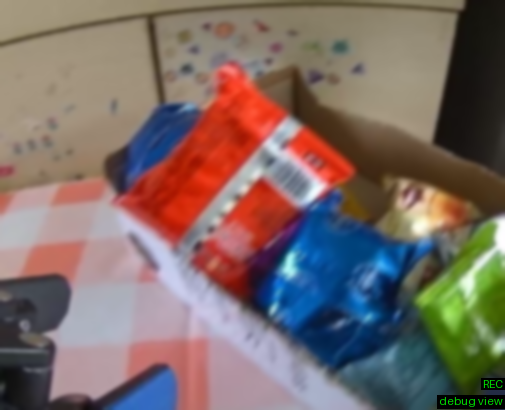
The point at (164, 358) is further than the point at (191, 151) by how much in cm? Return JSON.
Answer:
{"value_cm": 4.6}
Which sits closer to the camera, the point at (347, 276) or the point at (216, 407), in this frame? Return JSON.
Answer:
{"value": "point at (347, 276)"}
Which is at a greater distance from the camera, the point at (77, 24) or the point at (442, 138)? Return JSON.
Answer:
{"value": "point at (442, 138)"}
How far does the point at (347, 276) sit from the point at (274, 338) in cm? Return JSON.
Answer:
{"value_cm": 5.0}
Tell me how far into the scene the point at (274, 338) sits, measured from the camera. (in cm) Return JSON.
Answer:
{"value_cm": 23.6}
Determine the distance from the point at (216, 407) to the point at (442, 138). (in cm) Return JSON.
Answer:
{"value_cm": 44.6}
